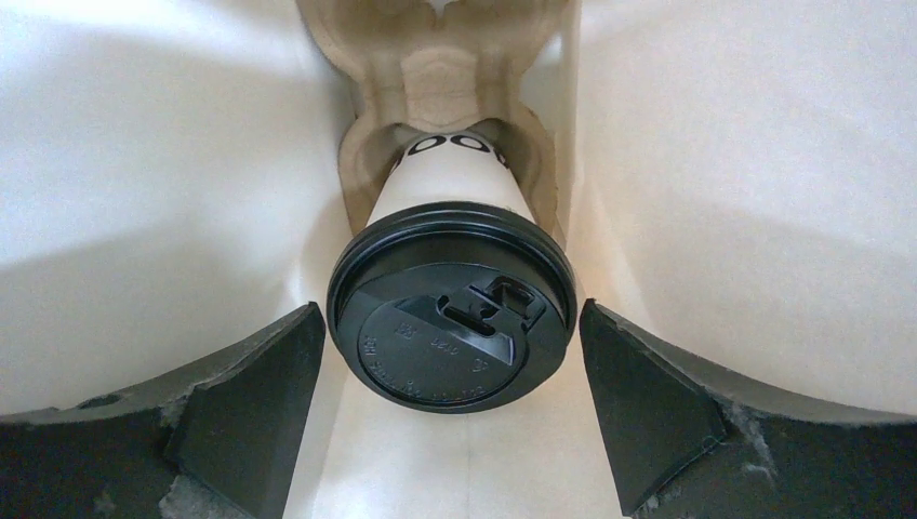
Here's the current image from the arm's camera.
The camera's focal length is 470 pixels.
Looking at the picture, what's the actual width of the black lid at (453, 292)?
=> 69 mm
